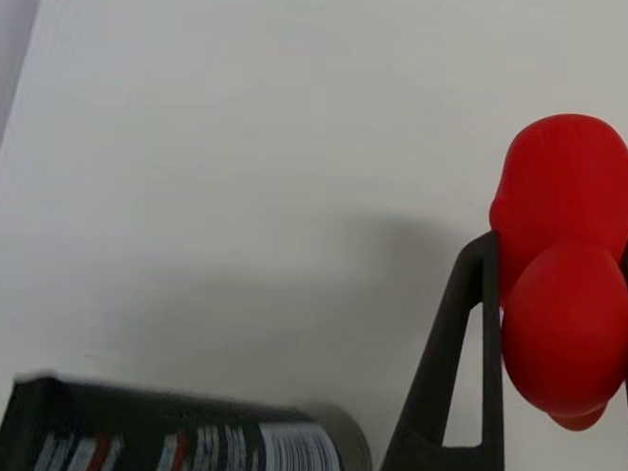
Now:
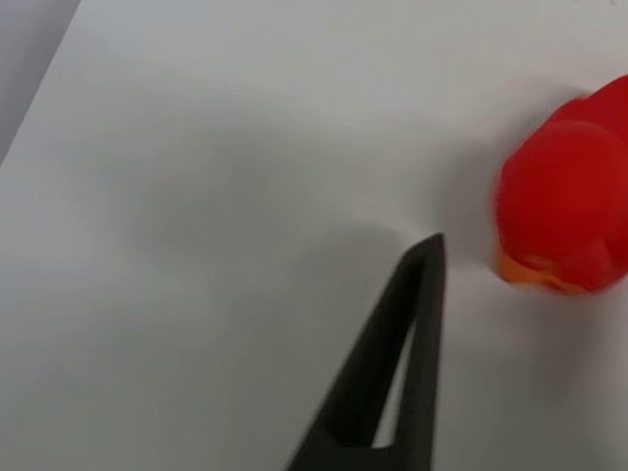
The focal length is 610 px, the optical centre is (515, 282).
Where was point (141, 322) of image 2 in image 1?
[111, 295]
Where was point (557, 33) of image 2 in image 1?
[354, 27]
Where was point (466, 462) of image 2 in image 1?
[356, 320]
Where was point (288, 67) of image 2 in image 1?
[178, 94]
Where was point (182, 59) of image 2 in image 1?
[100, 108]
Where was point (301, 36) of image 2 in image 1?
[182, 71]
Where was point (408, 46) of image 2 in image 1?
[257, 60]
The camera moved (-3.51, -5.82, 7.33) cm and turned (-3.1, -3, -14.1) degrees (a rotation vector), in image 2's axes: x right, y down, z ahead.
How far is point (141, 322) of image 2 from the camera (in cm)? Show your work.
In image 1: (111, 295)
Lens distortion: small
With the camera's turn undone = (111, 295) rotated by (3.1, 3, 14.1) degrees = (166, 170)
Disparity in y = 170 - 322 = -152 px
Pixels from centre = 170 - 282 = -112 px
Depth = (focal length * move down - pixels from centre * move ahead) / disparity = (610 * (-5.82) - (-112) * 7.33) / (-152) = (-3550.2 - (-820.96)) / (-152) = -2729.24 / (-152) = 18.0 cm
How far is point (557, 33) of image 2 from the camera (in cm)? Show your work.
In image 1: (354, 27)
Lens distortion: small
With the camera's turn undone = (354, 27) rotated by (3.1, 3, 14.1) degrees = (455, -38)
Disparity in x = 455 - 557 = -102 px
Pixels from centre = 455 - 515 = -60 px
Depth = (focal length * move right - pixels from centre * move ahead) / disparity = (610 * (-3.51) - (-60) * 7.33) / (-102) = (-2141.1 - (-439.8)) / (-102) = -1701.3 / (-102) = 16.7 cm
